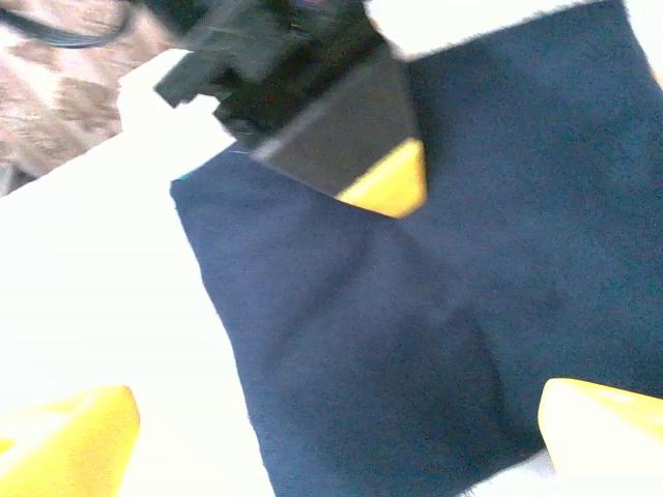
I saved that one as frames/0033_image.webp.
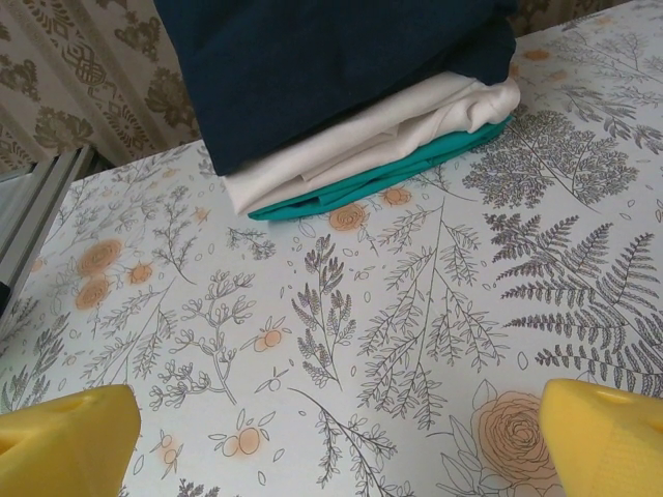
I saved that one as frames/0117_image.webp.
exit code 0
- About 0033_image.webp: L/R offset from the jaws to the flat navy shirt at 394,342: right: 2.6 centimetres
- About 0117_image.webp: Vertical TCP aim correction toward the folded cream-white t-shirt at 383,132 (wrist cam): up
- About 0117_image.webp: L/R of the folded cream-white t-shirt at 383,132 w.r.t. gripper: right
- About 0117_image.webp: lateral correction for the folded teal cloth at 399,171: right
